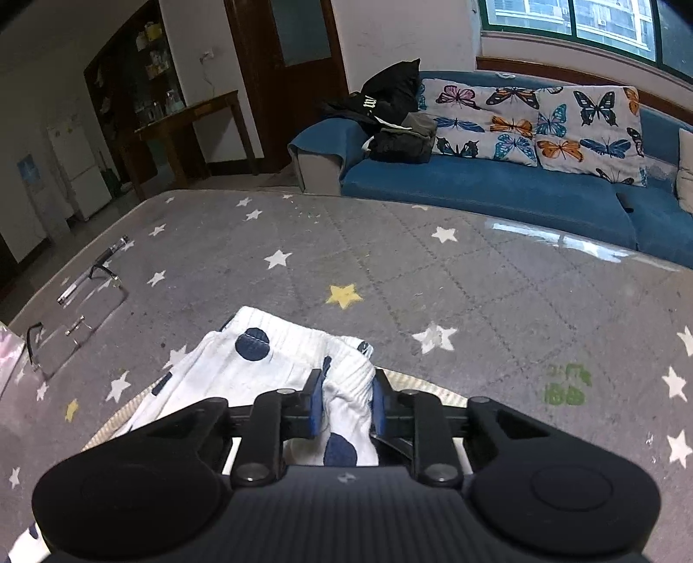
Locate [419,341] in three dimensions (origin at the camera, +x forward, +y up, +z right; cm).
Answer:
(18.7, -2.5, 4.4)

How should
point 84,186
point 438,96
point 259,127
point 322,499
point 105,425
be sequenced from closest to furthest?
point 322,499
point 105,425
point 438,96
point 259,127
point 84,186

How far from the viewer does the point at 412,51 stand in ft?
4.518

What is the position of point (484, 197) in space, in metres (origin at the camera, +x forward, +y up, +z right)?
(0.935, 0.331, 0.448)

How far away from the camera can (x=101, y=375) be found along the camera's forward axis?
8.12 inches

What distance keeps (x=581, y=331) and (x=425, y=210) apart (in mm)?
185

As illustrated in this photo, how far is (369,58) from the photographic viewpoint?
4.909ft

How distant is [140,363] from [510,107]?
5.214 ft

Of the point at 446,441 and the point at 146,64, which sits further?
the point at 146,64

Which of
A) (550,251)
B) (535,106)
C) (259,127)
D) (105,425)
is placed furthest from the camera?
(259,127)

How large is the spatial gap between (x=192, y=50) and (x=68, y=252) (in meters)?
2.412

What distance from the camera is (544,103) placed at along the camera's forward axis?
3.413ft

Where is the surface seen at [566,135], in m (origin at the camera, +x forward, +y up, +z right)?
(1.047, 0.733, 0.986)

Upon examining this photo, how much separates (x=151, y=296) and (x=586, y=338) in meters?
0.358

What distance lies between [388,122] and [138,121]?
370.3cm

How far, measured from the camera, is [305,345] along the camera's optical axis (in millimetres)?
169

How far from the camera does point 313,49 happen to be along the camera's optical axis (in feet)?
5.864

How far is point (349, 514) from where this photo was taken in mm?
45

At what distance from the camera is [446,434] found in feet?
0.227

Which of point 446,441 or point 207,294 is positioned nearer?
point 446,441

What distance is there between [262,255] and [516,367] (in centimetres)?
22.6

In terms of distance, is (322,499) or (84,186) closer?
(322,499)

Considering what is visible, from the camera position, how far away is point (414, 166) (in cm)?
116.7
